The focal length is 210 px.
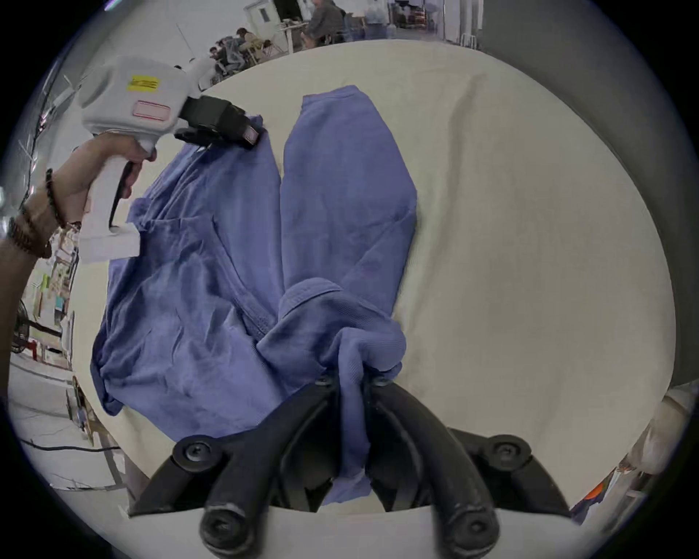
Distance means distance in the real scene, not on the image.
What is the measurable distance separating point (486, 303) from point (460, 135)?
18.2 cm

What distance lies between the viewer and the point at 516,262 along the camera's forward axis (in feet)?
0.381

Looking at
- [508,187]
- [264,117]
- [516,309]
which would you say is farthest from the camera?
[264,117]

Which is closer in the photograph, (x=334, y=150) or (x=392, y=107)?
(x=334, y=150)

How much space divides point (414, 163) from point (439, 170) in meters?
0.023

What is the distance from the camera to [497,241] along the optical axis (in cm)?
12.3

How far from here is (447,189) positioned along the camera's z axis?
0.143 metres

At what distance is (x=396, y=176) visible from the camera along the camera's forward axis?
0.157 m

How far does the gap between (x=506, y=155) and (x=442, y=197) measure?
11.5cm

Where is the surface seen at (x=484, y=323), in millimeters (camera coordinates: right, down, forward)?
(87, 28, 113)

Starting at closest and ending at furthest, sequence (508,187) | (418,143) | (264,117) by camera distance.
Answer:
(508,187) → (418,143) → (264,117)

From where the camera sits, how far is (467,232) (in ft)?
0.423

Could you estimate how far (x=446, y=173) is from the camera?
0.149 meters

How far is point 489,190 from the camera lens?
0.138m

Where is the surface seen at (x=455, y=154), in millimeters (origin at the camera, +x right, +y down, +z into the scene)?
(100, -118, 155)

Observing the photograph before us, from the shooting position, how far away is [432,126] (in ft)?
0.575

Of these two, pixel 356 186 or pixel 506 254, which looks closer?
pixel 506 254

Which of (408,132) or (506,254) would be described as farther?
(408,132)

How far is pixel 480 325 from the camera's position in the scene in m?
0.114

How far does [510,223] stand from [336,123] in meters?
0.182

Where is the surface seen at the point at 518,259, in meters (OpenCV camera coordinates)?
(0.122, -0.014, 0.116)

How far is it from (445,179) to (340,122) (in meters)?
0.116

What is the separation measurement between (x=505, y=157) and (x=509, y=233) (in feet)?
0.339
